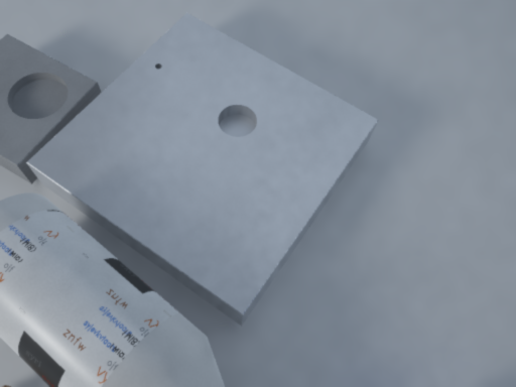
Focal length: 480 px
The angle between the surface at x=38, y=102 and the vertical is 90 degrees.
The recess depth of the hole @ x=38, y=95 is 0.7 centimeters.
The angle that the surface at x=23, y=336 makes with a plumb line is 46 degrees.
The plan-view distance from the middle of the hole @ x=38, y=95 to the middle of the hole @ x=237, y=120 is 12.8 centimeters.
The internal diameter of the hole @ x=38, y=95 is 3.7 centimeters.
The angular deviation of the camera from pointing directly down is 27 degrees.
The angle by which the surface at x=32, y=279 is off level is 4 degrees.
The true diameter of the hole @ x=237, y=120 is 2.4 centimeters.
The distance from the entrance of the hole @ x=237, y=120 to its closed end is 1.0 centimeters.
